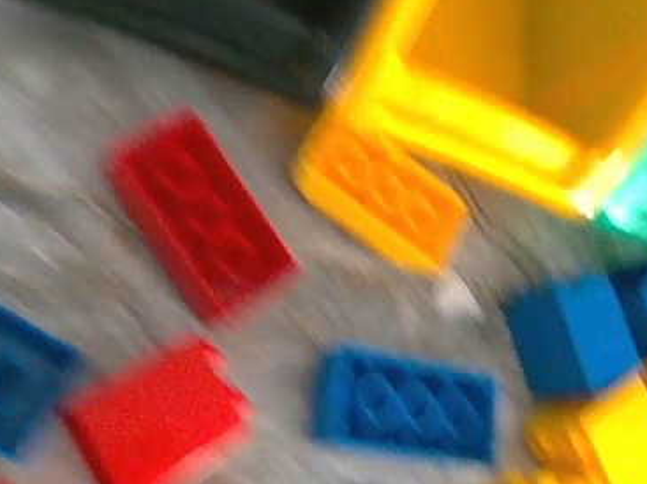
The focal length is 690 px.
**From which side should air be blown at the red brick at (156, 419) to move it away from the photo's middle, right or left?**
right

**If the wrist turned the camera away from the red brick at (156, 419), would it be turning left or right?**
right

